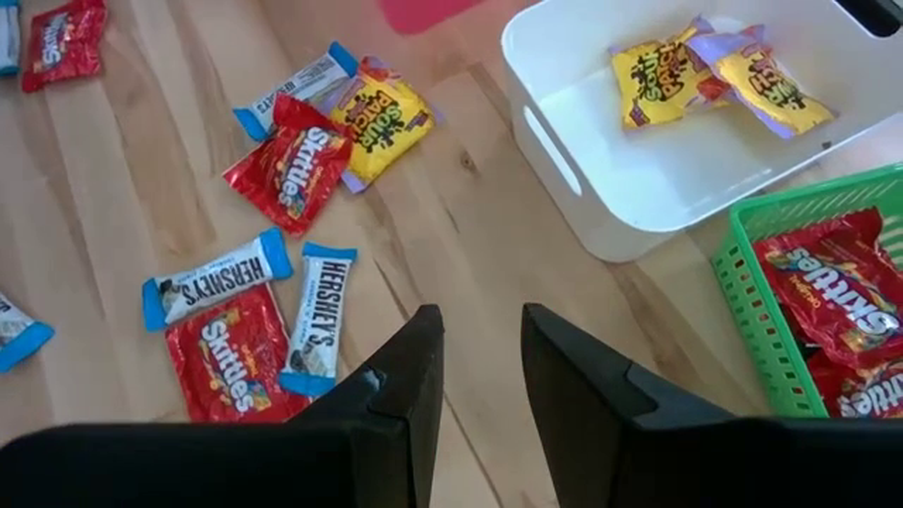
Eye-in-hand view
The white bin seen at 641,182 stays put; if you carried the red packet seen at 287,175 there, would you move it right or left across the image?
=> Right.
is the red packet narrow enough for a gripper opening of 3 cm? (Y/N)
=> N.
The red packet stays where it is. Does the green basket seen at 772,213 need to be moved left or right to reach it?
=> Left.
